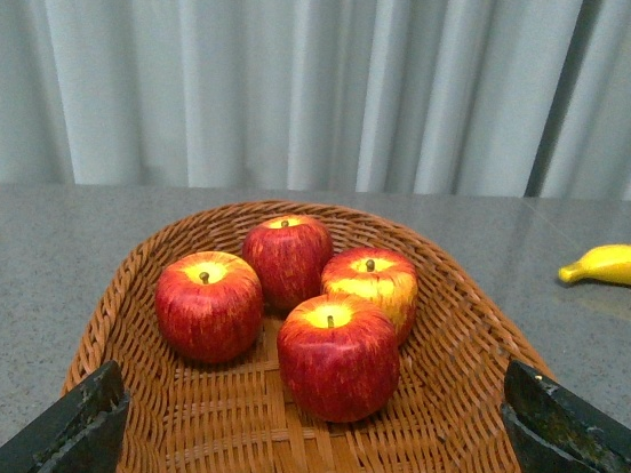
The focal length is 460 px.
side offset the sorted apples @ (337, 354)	right by 1.2 inches
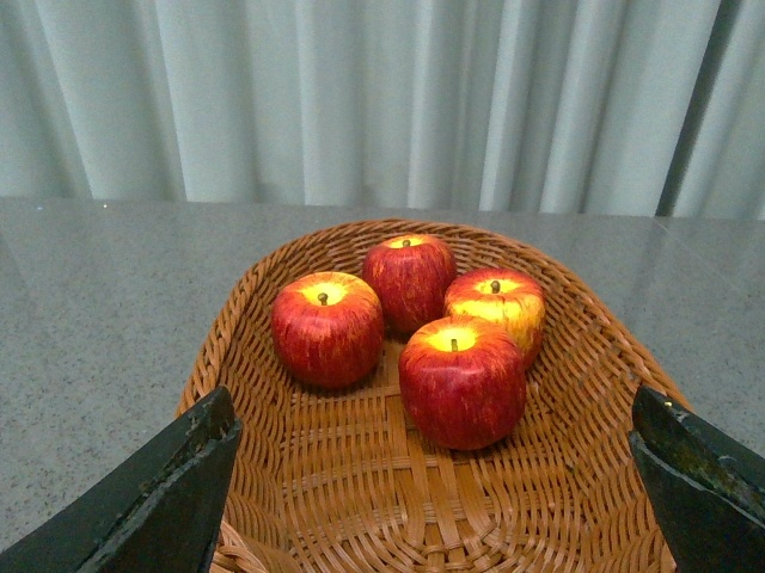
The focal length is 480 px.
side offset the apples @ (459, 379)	right by 1.2 inches
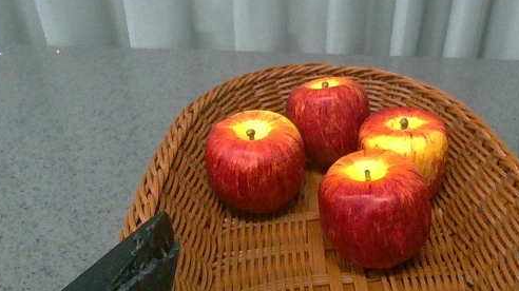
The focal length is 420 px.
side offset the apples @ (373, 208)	right by 1.2 inches
